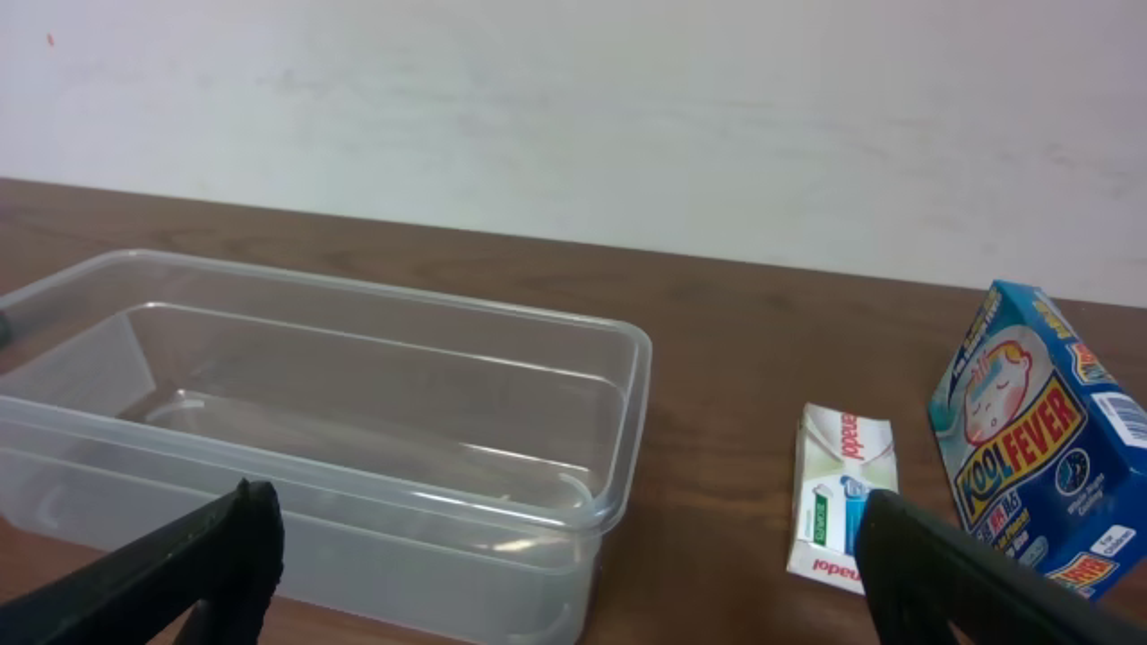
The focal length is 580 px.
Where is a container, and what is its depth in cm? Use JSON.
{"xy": [432, 412], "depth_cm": 34.8}
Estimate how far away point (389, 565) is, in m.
0.226
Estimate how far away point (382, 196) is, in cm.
64.8
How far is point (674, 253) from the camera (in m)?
0.619
